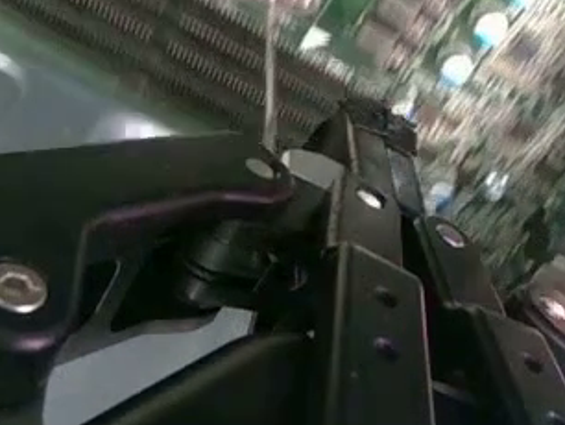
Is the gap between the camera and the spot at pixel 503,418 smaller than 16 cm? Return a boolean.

true

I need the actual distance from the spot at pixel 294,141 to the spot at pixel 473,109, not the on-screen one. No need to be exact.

5 cm

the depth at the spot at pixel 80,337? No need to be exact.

9 cm

